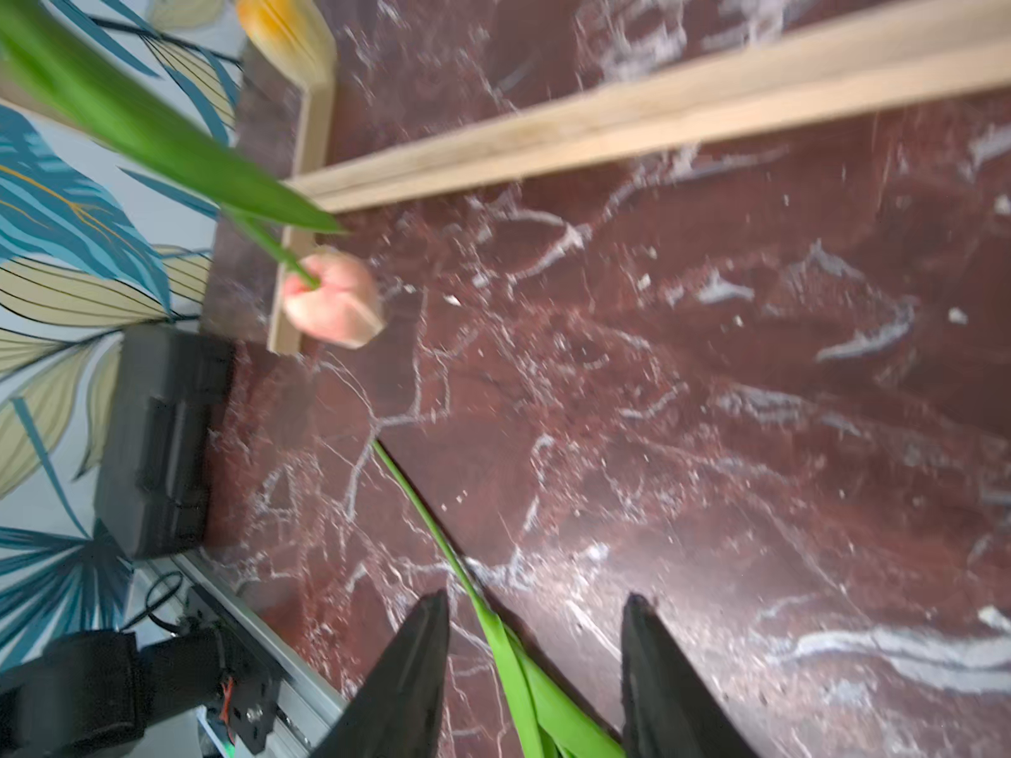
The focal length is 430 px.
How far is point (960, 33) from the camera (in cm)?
14.2
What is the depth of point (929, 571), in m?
0.16
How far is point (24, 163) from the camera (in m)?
0.49
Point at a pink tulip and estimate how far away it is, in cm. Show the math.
Position in the image: (338, 311)
Edge pixels: (304, 333), (368, 268)
Size in pixels = √((368 - 304)² + (333 - 268)²) = 91 px
Real size ≈ 3.5 cm
Depth = focal length × real size / size in pixels = 430 × 3.5 / 91 = 16.5 cm
